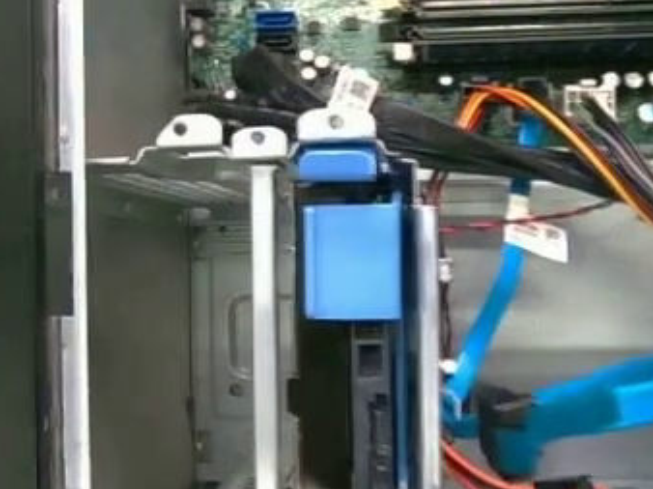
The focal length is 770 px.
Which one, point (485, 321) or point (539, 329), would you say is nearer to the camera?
point (485, 321)

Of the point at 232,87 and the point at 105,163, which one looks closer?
the point at 105,163

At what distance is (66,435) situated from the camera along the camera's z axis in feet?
0.564

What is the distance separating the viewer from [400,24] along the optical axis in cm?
30.1

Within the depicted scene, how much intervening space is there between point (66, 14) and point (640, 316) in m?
0.253

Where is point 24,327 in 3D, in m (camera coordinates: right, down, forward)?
(-0.064, 0.018, 0.166)

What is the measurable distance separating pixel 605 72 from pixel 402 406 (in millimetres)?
182

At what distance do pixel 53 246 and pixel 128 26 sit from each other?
4.06 inches

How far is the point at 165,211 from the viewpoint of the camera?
0.984ft

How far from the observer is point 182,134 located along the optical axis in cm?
17.9

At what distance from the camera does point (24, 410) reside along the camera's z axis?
16.6cm

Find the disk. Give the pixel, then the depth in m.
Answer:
(348, 360), 0.179 m

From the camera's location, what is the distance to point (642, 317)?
0.318 meters

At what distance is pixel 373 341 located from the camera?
7.02 inches

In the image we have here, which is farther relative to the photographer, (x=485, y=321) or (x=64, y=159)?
(x=485, y=321)

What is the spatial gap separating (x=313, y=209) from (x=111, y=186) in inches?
3.55

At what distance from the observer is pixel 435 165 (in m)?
0.255

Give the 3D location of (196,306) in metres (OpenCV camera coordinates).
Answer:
(-0.056, 0.027, 0.338)
